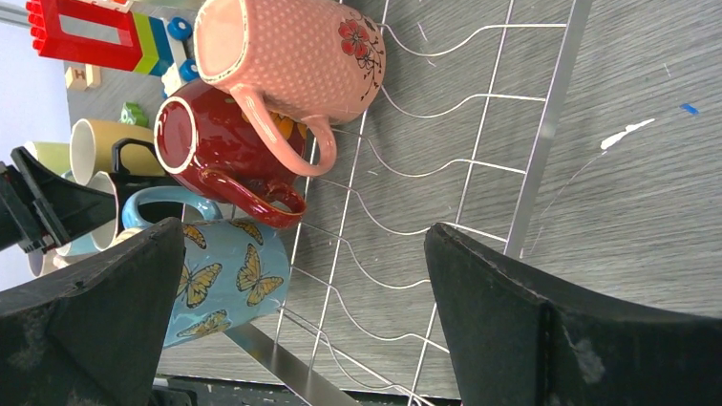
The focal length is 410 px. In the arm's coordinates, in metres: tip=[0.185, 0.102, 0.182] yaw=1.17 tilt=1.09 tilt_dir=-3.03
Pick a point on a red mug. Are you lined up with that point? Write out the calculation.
Red mug: at (214, 155)
Spot straight below the gripper: (483, 210)
Offset right in the picture ≈ -0.137 m
Offset up in the picture ≈ 0.037 m
Picture right, in the arm's axes = (cos(yaw), sin(yaw)) = (cos(1.17), sin(1.17)) = (0.390, 0.921)
Picture up, in the arm's axes = (-sin(yaw), cos(yaw)) = (-0.921, 0.390)
Move = offset right * picture right + offset up * picture up = -0.137 * (0.390, 0.921) + 0.037 * (-0.921, 0.390) = (-0.088, -0.112) m
Goal = tip + move = (0.185, 0.102) + (-0.088, -0.112) = (0.097, -0.010) m
Length of the move = sqrt((-0.088)^2 + (-0.112)^2) = 0.142 m
Lined up (within 0.02 m)? 0.142 >= 0.02, so no
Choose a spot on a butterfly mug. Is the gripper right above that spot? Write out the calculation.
Butterfly mug: at (234, 282)
Spot straight below the gripper: (483, 210)
Offset right in the picture ≈ -0.135 m
Offset up in the picture ≈ -0.052 m
Picture right, in the arm's axes = (cos(yaw), sin(yaw)) = (cos(1.17), sin(1.17)) = (0.390, 0.921)
Picture up, in the arm's axes = (-sin(yaw), cos(yaw)) = (-0.921, 0.390)
Move = offset right * picture right + offset up * picture up = -0.135 * (0.390, 0.921) + (-0.052) * (-0.921, 0.390) = (-0.005, -0.145) m
Goal = tip + move = (0.185, 0.102) + (-0.005, -0.145) = (0.180, -0.043) m
Length of the move = sqrt((-0.005)^2 + (-0.145)^2) = 0.145 m
Lined up (within 0.02 m)? 0.145 >= 0.02, so no
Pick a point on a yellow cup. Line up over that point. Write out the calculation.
Yellow cup: at (95, 134)
Spot straight below the gripper: (483, 210)
Offset right in the picture ≈ -0.397 m
Offset up in the picture ≈ 0.076 m
Picture right, in the arm's axes = (cos(yaw), sin(yaw)) = (cos(1.17), sin(1.17)) = (0.390, 0.921)
Picture up, in the arm's axes = (-sin(yaw), cos(yaw)) = (-0.921, 0.390)
Move = offset right * picture right + offset up * picture up = -0.397 * (0.390, 0.921) + 0.076 * (-0.921, 0.390) = (-0.225, -0.336) m
Goal = tip + move = (0.185, 0.102) + (-0.225, -0.336) = (-0.040, -0.234) m
Length of the move = sqrt((-0.225)^2 + (-0.336)^2) = 0.404 m
Already lined up (within 0.02 m)? 0.404 >= 0.02, so no
